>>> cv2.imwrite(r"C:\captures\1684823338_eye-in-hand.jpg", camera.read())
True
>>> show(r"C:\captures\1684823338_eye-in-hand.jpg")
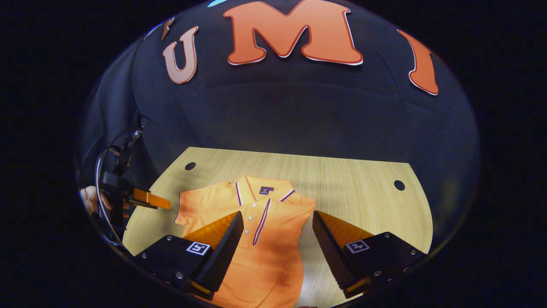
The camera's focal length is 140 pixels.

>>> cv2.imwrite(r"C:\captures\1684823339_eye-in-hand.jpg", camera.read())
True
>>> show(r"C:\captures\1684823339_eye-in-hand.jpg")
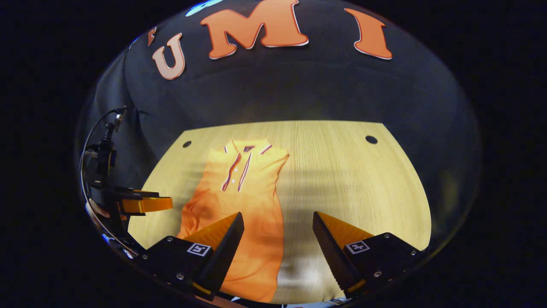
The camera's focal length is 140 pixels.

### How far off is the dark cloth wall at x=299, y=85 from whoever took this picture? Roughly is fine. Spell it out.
Seventeen inches

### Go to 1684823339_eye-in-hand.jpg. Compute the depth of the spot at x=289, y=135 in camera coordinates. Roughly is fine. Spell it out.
Twenty-one inches

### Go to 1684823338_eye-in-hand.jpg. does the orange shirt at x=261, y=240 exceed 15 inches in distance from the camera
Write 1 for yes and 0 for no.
0

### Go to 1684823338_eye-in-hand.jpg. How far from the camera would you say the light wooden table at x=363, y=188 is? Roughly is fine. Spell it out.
Fourteen inches

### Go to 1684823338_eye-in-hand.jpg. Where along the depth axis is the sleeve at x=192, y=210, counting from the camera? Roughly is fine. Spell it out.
Thirteen inches

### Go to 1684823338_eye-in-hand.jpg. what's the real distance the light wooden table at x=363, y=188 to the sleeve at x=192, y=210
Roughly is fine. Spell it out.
Twenty-one inches

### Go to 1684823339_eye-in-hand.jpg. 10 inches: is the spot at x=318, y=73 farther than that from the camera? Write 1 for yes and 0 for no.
1

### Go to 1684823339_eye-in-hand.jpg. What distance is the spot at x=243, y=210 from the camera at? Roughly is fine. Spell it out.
Thirteen inches

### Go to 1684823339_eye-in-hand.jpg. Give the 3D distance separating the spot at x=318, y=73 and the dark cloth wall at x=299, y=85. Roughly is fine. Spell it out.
Four inches

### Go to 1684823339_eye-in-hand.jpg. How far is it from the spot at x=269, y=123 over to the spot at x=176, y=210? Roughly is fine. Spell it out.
Twenty-two inches

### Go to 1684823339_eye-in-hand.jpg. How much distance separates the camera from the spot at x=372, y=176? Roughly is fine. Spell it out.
Thirteen inches

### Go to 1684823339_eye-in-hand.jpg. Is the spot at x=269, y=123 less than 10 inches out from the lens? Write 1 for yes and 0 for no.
0

